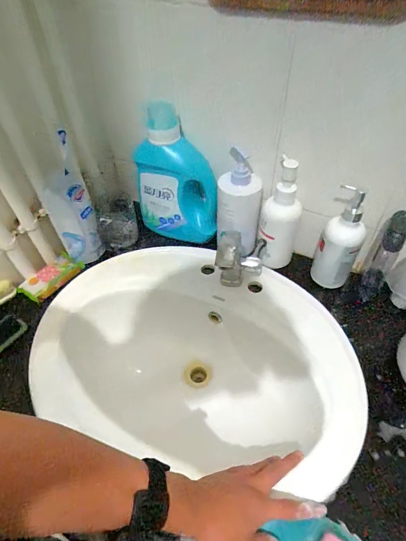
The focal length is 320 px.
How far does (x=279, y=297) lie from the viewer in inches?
23.60

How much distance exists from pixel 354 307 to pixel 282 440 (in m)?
0.269

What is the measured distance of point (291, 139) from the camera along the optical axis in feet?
1.732

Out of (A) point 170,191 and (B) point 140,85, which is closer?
(B) point 140,85

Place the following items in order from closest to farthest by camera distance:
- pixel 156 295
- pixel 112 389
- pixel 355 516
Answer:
pixel 355 516
pixel 112 389
pixel 156 295

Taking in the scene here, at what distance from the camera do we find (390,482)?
1.377ft

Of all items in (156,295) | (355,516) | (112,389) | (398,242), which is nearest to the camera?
(355,516)

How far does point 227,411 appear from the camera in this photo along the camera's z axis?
22.53 inches

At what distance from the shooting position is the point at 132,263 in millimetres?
653

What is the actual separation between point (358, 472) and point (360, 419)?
0.231 ft

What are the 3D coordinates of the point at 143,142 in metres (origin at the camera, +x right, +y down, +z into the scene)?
(-0.114, -0.247, 0.623)

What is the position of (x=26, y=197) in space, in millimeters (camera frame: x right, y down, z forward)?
(-327, -135, 601)

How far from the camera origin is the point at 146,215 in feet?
2.335

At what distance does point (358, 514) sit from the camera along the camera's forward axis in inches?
15.65

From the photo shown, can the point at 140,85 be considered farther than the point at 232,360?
No

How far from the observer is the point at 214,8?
394mm

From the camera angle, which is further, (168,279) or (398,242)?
(168,279)

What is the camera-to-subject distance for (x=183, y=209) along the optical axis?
0.675 metres

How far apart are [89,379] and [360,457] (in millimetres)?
434

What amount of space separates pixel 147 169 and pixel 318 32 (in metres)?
0.352

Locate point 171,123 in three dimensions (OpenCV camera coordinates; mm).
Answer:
(-60, -286, 629)

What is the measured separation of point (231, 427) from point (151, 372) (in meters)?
0.170

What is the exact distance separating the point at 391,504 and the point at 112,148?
77.7 cm
